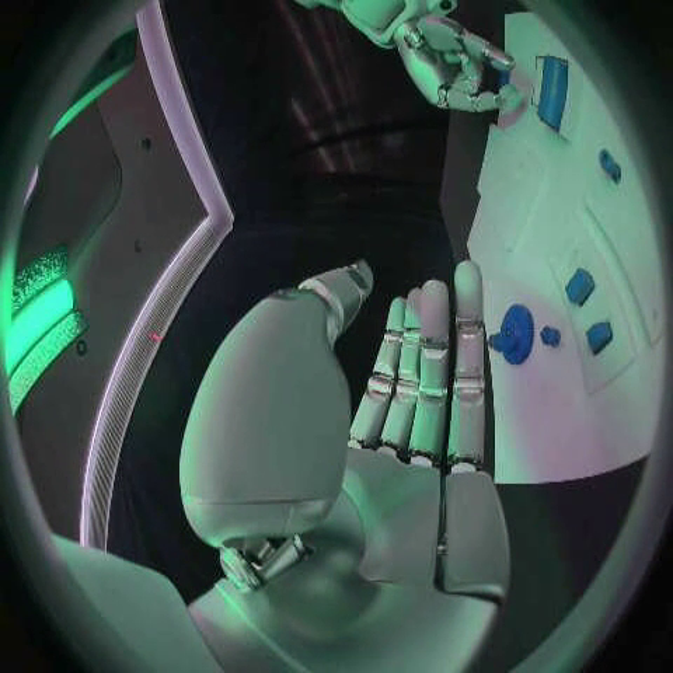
Assess if the spot at column 194, row 292 is at a larger distance from the camera than the spot at column 355, row 166. -> Yes
Taking the spot at column 412, row 167 as the closer one, how much farther is the spot at column 188, row 290 in cm? -> 39.8 cm
Depth estimate for the spot at column 255, row 251, please. Measure in cm. -> 105.3 cm
What's the 3D distance the spot at column 188, row 290 to the spot at column 243, row 279 in cm? -> 55.9 cm
What distance separates the spot at column 194, row 292 from the spot at column 198, row 206 in cm? -> 48.5 cm
From the spot at column 255, row 251, how far is the spot at column 355, row 166 in cm? -> 69.5 cm
